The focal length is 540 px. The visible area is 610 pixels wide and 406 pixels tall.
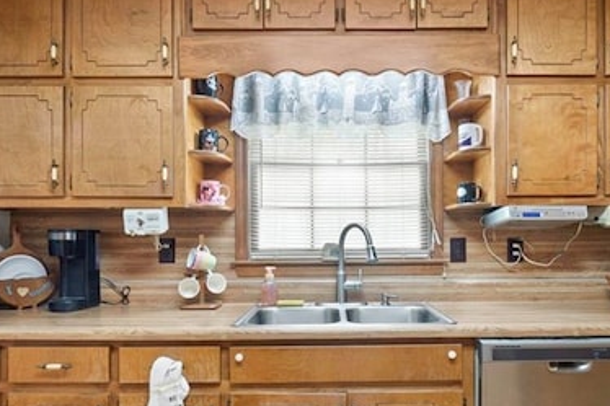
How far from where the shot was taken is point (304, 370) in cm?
193

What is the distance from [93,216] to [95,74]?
709 mm

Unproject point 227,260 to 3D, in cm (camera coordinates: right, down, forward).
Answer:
(-38, 29, 271)

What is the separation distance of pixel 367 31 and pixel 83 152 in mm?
1322

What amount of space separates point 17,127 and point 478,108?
205 cm

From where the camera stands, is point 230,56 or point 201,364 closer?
point 201,364

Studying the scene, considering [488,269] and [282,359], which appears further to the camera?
[488,269]

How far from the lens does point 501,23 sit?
234cm

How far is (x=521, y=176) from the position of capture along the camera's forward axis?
90.1 inches

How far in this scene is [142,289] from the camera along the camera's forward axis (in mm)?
2697

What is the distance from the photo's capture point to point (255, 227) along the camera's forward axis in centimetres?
275

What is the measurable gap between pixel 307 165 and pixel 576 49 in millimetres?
1325

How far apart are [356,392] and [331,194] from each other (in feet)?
3.70

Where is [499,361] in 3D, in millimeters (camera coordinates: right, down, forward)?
(701, 568, 1858)

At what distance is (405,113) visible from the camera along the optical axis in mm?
2623

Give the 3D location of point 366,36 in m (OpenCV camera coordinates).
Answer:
(0.27, -0.70, 2.36)

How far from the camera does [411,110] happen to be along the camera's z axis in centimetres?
262

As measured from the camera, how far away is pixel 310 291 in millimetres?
2650

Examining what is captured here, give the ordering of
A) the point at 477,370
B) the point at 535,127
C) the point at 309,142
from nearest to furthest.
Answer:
the point at 477,370, the point at 535,127, the point at 309,142

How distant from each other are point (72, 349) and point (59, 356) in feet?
0.17

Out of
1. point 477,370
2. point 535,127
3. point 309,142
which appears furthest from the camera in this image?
point 309,142

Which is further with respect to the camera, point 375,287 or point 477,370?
point 375,287

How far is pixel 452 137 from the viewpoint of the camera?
2695 millimetres
